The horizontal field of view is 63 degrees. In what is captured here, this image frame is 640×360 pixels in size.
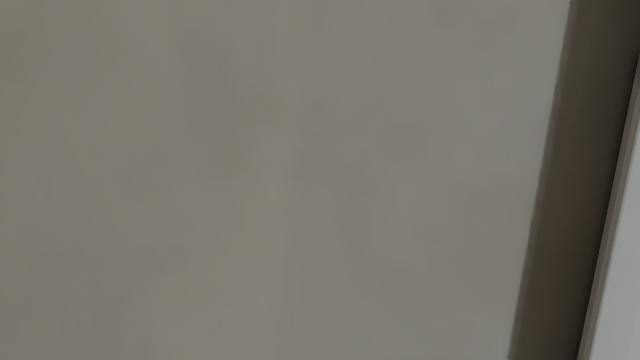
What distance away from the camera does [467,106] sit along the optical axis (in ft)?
1.73

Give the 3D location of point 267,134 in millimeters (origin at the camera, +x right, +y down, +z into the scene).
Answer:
(-59, -51, 584)

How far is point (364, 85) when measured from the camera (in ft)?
1.80

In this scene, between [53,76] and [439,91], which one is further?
[53,76]

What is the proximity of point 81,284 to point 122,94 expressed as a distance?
25.6 centimetres

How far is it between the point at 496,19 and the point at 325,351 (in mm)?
407

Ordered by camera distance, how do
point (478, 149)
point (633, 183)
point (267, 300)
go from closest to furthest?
point (633, 183) → point (478, 149) → point (267, 300)

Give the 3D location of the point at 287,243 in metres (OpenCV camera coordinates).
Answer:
(-0.037, 0.073, 0.599)

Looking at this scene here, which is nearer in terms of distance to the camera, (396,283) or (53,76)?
(396,283)

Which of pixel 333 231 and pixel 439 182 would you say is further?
pixel 333 231

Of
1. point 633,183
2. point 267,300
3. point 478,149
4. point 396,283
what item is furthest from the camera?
point 267,300

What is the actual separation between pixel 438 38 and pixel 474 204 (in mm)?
174

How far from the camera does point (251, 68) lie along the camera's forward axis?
22.69 inches

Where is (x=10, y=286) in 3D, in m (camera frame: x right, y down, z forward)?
(-0.421, 0.145, 0.706)

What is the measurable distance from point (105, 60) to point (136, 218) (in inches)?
7.61

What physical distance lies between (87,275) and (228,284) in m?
0.20

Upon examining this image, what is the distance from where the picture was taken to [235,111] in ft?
1.93

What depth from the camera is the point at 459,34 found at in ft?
1.70

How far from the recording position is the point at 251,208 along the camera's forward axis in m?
0.60

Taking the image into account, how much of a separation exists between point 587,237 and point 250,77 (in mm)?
390

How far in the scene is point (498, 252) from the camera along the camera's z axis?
21.39 inches

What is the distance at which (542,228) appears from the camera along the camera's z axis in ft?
1.74

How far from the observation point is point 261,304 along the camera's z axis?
0.62 meters
